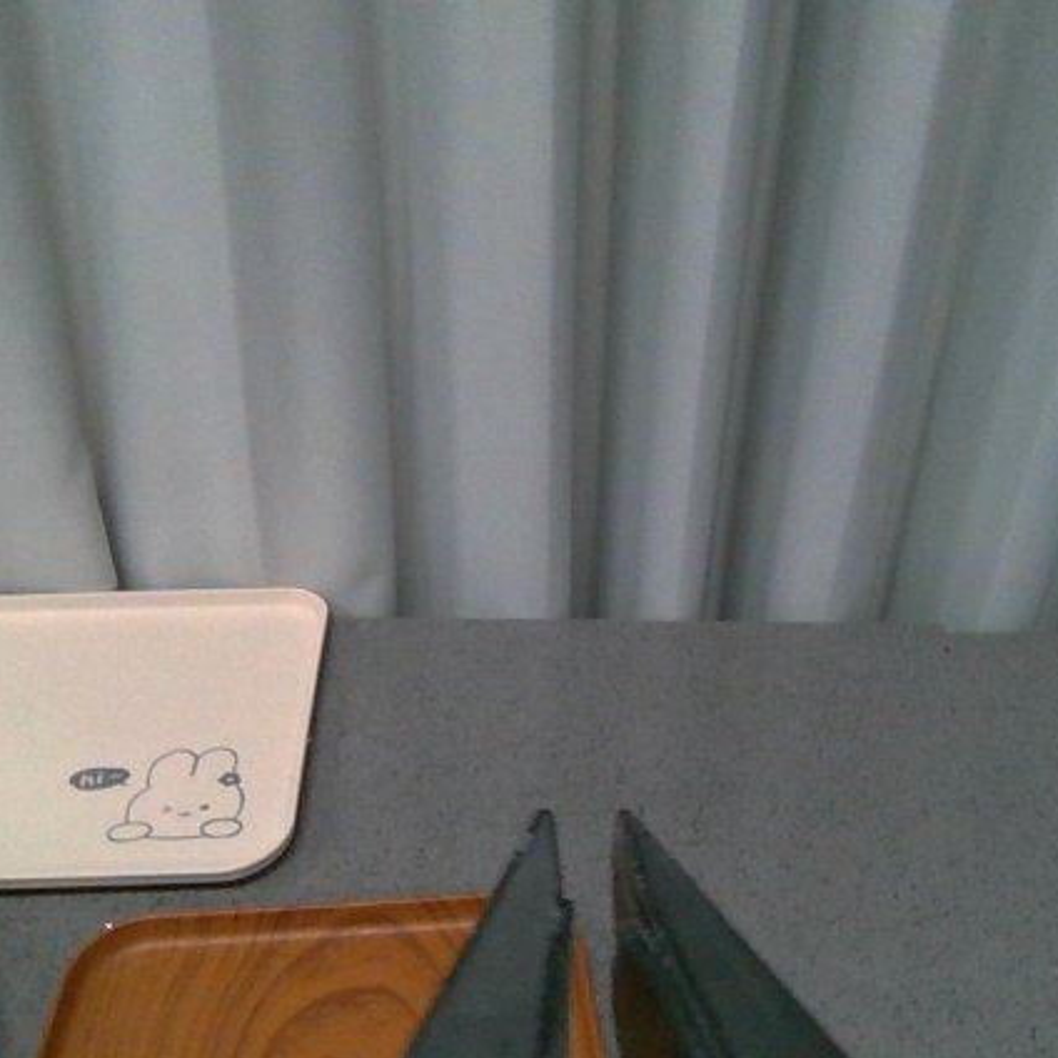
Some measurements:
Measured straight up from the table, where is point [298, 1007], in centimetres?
0.0

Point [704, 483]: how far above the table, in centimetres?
10.0

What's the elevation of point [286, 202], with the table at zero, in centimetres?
27.6

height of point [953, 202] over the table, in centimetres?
27.2

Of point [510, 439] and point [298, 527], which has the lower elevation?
point [298, 527]

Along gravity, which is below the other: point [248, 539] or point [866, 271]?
point [248, 539]

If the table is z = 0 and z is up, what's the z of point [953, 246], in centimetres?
24.6

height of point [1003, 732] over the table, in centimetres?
0.0

